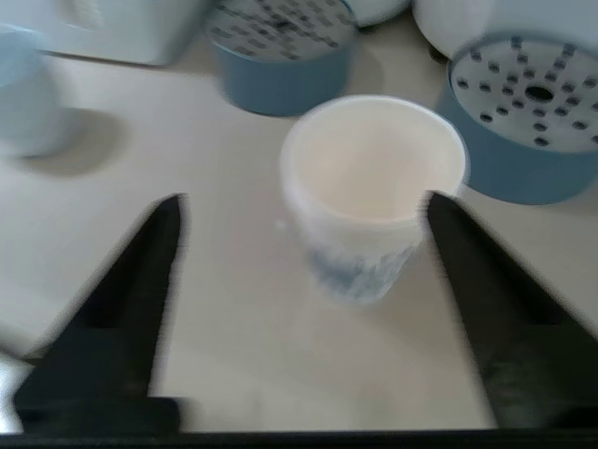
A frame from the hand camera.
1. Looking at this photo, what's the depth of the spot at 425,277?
0.255 meters
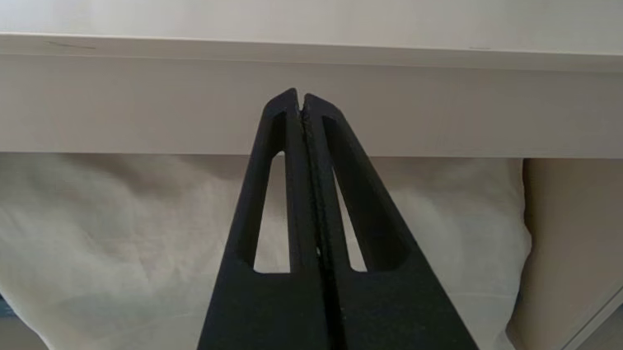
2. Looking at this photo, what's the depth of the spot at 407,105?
0.378 meters
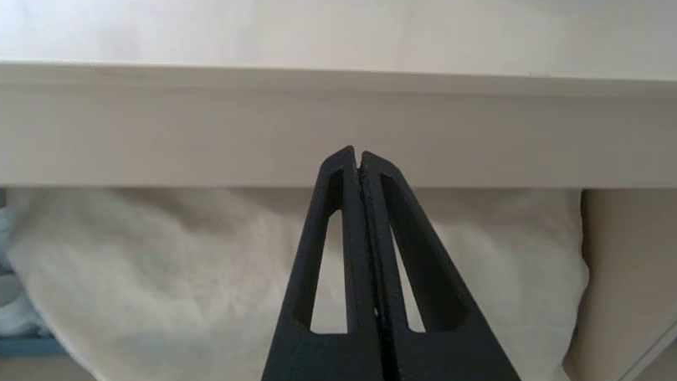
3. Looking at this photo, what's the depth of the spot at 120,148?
0.354 meters
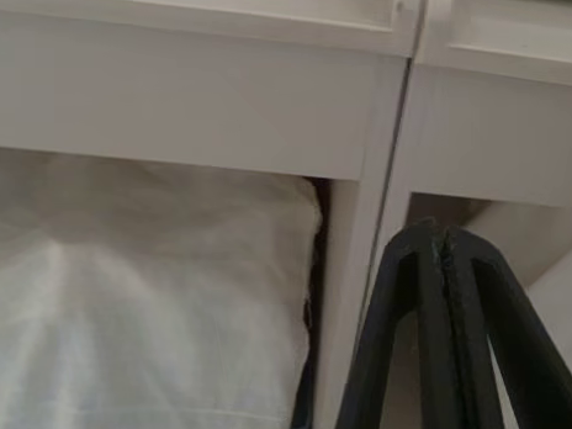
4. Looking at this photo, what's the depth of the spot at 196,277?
0.731 meters
